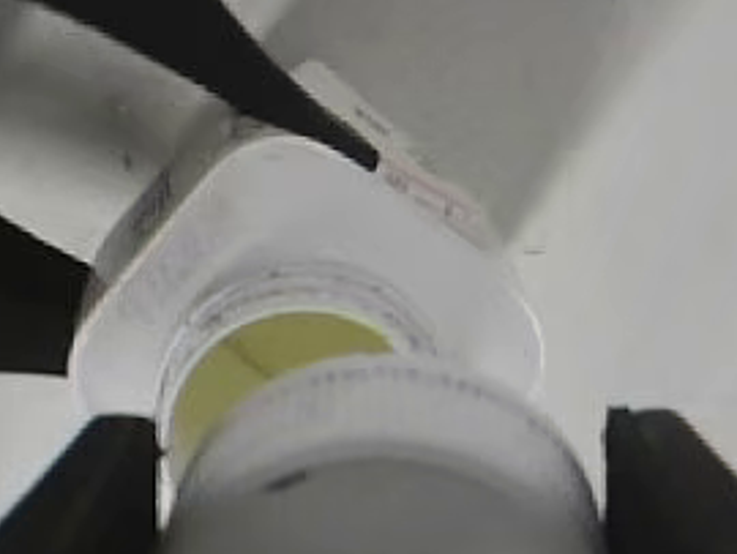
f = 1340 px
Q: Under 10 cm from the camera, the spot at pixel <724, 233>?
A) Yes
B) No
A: B) No
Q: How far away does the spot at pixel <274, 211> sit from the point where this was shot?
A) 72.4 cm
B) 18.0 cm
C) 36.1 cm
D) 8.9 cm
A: B) 18.0 cm
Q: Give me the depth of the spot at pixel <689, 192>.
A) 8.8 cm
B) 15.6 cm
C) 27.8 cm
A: C) 27.8 cm
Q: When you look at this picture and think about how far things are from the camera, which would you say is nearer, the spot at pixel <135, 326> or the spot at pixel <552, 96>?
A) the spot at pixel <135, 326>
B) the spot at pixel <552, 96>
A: A) the spot at pixel <135, 326>
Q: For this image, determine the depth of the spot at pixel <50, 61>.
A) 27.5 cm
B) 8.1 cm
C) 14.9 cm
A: A) 27.5 cm
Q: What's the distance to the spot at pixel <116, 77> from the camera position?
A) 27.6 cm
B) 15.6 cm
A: A) 27.6 cm
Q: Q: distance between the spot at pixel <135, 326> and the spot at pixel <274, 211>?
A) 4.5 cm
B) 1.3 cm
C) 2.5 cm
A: C) 2.5 cm
